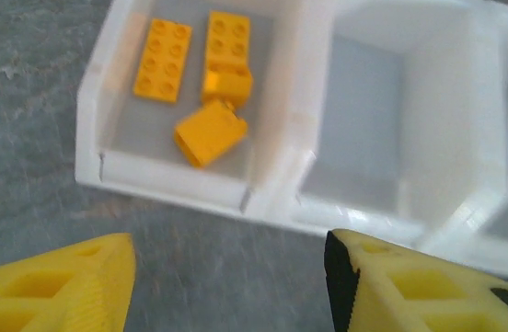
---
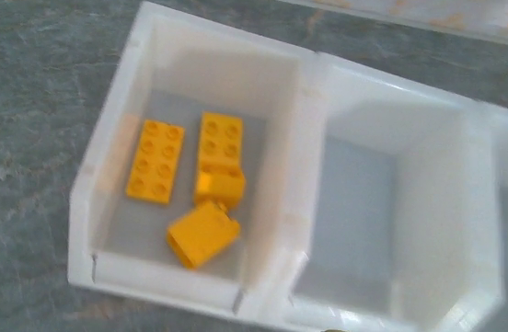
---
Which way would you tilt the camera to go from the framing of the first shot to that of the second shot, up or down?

up

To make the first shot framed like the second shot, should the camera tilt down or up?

up

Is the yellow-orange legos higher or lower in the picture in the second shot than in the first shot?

lower

